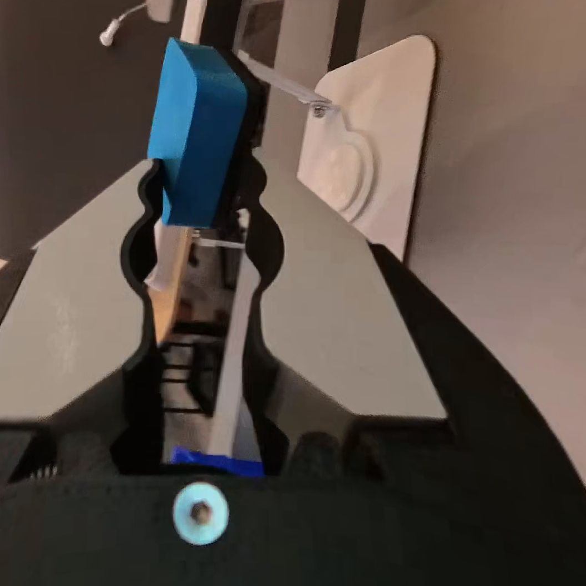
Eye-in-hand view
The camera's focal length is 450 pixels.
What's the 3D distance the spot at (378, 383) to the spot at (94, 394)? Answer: about 4.2 centimetres
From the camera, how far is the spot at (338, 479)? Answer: about 6.0 centimetres
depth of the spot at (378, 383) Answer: about 7.5 centimetres
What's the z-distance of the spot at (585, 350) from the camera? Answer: about 24.9 centimetres
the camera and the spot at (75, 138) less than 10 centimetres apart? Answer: no
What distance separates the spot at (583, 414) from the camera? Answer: about 25.1 centimetres
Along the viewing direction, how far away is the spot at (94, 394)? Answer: about 6.6 centimetres
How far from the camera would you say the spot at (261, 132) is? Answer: about 56.7 centimetres
